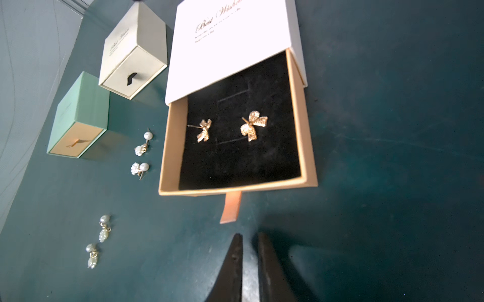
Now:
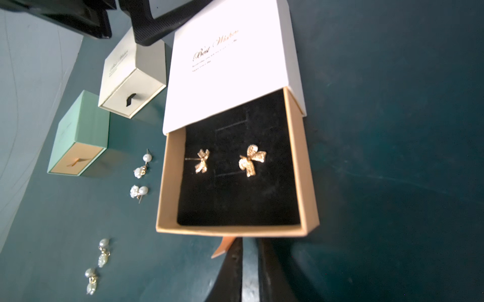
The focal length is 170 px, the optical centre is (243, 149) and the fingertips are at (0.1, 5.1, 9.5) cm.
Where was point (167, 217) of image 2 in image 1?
[169, 183]
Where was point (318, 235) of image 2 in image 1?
[316, 195]
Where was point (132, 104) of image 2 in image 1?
[132, 84]
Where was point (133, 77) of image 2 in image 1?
[134, 55]
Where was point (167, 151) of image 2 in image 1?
[169, 120]
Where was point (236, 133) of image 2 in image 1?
[237, 102]
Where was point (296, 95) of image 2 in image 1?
[297, 60]
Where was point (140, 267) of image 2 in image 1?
[141, 241]
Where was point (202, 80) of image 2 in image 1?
[205, 51]
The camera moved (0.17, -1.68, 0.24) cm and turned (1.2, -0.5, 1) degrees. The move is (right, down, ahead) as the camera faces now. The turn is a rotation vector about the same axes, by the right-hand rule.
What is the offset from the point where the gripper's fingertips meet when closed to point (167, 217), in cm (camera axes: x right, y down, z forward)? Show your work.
Same point in image 1: (169, 183)
Lens distortion: small, but non-square pixels can throw off triangulation
Estimated depth ≈ 10.7 cm
Right of the camera ≈ -4.8 cm
Down from the camera ≈ 4.0 cm
From the fingertips = (right, down, depth) − fingertips = (-4.8, 4.0, 10.7) − (0.1, 5.1, 9.5) = (-4.9, -1.1, 1.2) cm
Between the fingers? maybe
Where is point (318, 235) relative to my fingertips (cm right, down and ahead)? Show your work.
Same point in image 1: (316, 195)
Lens distortion: small
Without the rotation = (316, 195) rotated by (-1.2, 0.5, -1) degrees = (319, 198)
Shift in y = 198 − 235 = -37 px
Pixels from centre = 198 − 149 = 49 px
Depth = (focal length × move down − pixels from centre × move ahead) ÷ shift = (170 × (-1.68) − 49 × 0.24) ÷ (-37) = (-285.6 − 11.76) ÷ (-37) = -297.36 ÷ (-37) = 8.0 cm
Right of the camera ≈ 3.6 cm
Down from the camera ≈ 3.8 cm
From the fingertips = (right, down, depth) − fingertips = (3.6, 3.8, 8.0) − (0.1, 5.1, 9.5) = (3.5, -1.3, -1.5) cm
Between the fingers? maybe
